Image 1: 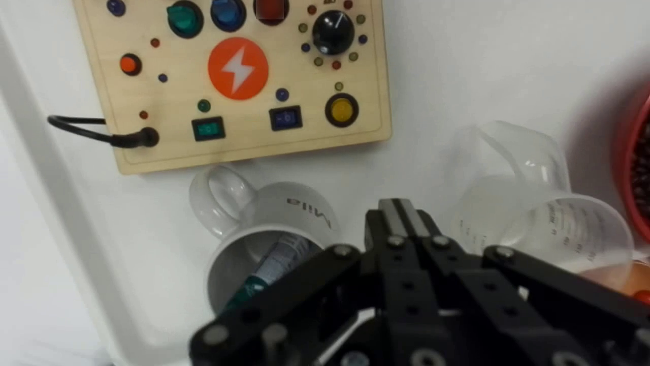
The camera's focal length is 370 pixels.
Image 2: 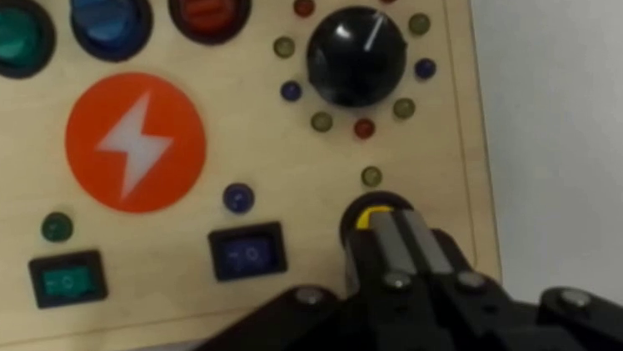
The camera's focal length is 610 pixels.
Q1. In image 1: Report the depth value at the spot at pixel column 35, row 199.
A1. 28 centimeters.

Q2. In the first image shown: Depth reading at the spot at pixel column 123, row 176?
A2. Maybe 30 centimeters.

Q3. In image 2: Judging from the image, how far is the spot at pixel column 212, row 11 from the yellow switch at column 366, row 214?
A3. About 7 centimeters, straight-line.

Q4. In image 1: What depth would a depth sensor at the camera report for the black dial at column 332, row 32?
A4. That's 23 centimeters.

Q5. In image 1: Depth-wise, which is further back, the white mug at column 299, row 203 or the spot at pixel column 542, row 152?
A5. It would be the white mug at column 299, row 203.

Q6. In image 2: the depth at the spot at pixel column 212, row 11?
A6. Maybe 16 centimeters.

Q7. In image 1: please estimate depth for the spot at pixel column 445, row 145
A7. Roughly 29 centimeters.

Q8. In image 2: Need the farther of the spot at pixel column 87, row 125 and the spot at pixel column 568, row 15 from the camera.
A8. the spot at pixel column 568, row 15

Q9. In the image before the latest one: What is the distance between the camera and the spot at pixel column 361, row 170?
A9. 29 centimeters, roughly.

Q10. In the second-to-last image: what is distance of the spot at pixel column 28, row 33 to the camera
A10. I'd estimate 27 centimeters.

